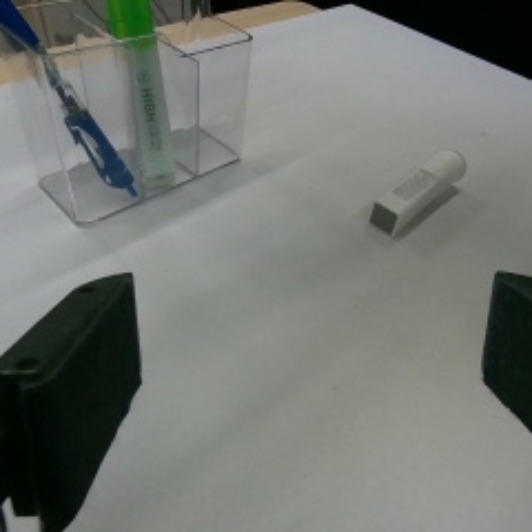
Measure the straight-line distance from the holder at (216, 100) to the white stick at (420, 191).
141 mm.

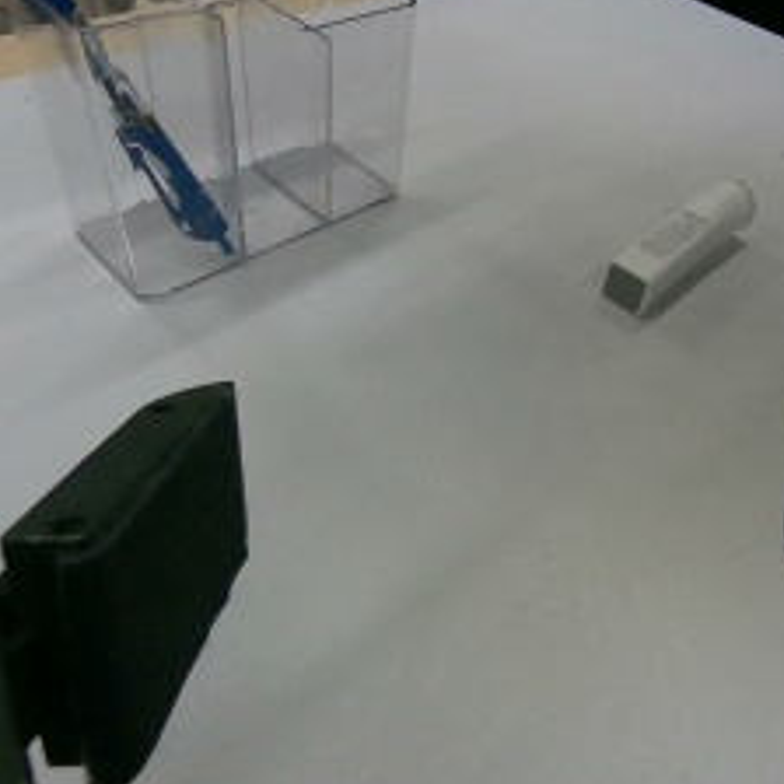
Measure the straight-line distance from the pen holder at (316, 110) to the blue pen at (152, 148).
64 mm.

